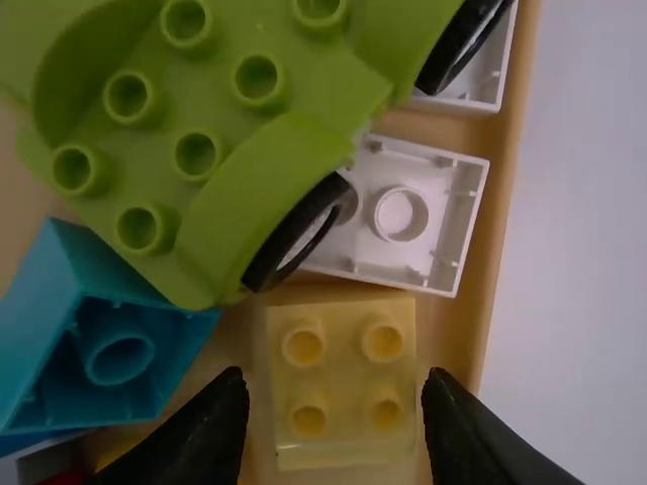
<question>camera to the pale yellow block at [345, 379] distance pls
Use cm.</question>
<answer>Roughly 8.4 centimeters from the viewpoint.</answer>
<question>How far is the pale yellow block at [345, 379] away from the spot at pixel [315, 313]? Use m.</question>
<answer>I'd say 0.016 meters.</answer>
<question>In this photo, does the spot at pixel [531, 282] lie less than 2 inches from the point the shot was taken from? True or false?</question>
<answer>False.</answer>
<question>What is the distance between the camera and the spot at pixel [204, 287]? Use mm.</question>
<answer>I'd say 69 millimeters.</answer>
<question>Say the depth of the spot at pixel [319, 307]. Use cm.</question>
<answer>The camera is 8.2 centimeters from the spot at pixel [319, 307].</answer>
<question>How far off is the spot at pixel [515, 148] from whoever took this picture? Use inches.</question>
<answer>I'd estimate 3.5 inches.</answer>
